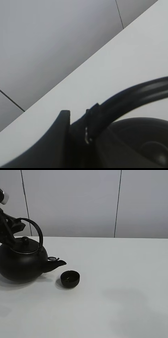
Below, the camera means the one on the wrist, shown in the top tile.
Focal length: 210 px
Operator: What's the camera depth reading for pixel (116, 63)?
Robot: 41 centimeters
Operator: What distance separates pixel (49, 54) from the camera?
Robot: 53 centimeters
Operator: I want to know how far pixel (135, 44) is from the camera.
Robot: 43 centimeters
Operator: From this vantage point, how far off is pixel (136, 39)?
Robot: 44 centimeters
